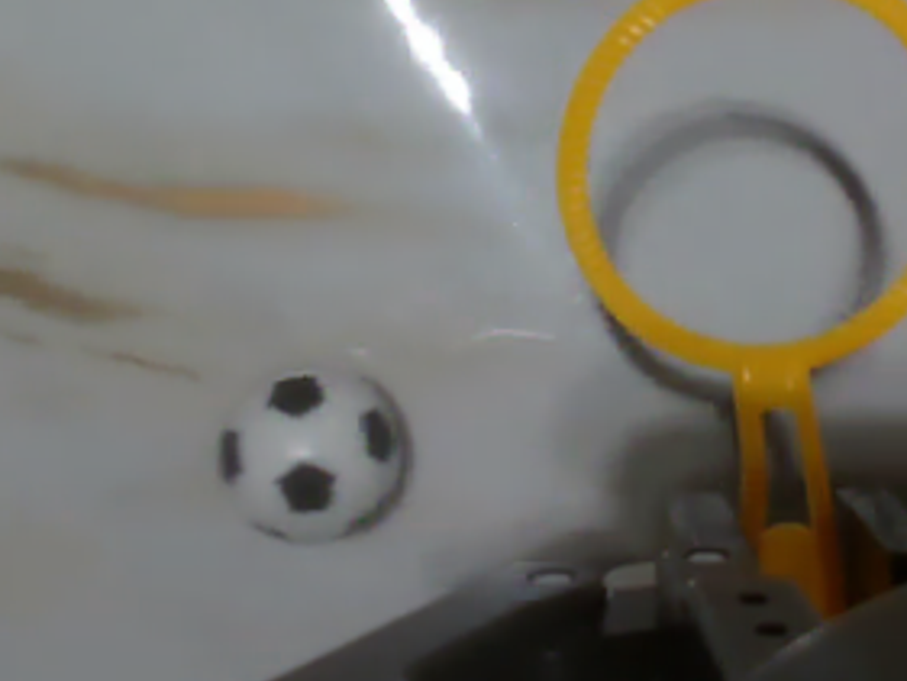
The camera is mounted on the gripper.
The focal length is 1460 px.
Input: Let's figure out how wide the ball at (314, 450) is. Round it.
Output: roughly 4 cm
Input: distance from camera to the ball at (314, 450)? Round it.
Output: roughly 27 cm
